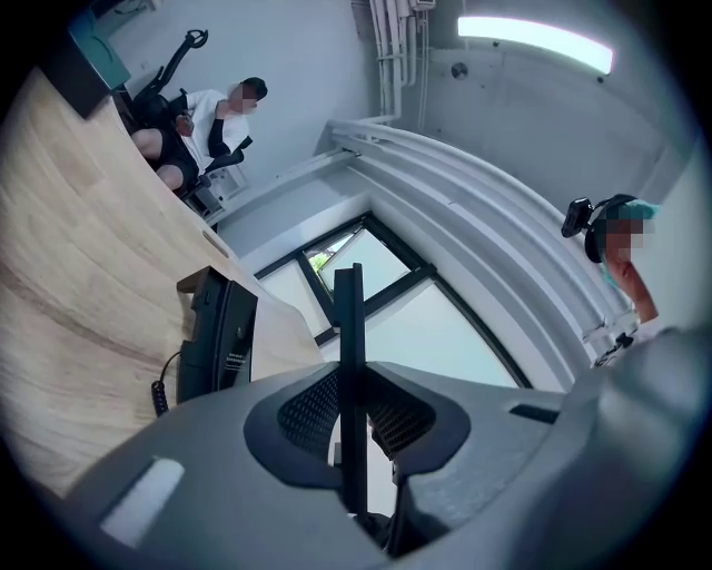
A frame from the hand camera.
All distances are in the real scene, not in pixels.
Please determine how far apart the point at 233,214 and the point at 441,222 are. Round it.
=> 2.3 m
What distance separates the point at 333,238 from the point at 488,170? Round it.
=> 1.4 m
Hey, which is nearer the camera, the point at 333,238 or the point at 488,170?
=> The point at 488,170
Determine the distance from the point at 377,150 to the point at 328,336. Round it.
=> 1.7 m
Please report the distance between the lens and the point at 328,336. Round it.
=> 1.1 m
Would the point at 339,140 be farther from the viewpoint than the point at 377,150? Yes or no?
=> Yes
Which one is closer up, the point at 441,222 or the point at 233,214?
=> The point at 441,222
